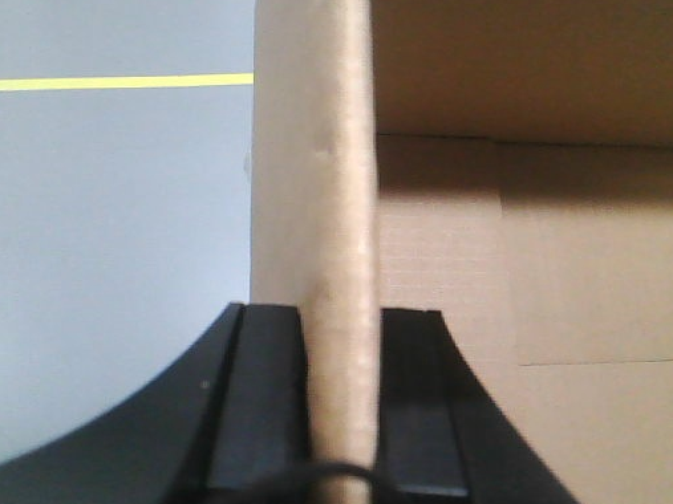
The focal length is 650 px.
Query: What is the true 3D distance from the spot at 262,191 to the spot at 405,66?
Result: About 5.0 in
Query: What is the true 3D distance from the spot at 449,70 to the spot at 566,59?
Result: About 2.0 in
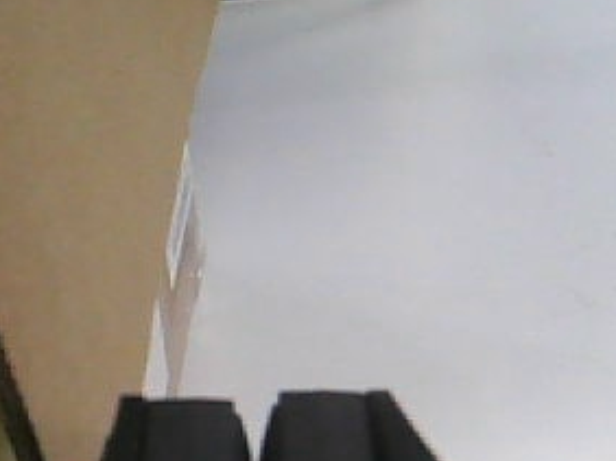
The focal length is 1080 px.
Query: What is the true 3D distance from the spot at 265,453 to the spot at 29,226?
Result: About 2.7 in
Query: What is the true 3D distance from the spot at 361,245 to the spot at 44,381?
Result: About 12.5 in
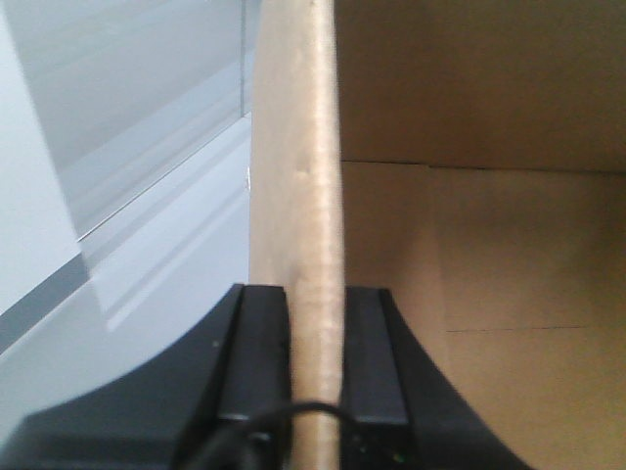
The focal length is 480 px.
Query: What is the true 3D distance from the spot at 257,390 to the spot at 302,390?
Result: About 0.4 in
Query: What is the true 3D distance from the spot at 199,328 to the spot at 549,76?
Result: About 10.0 in
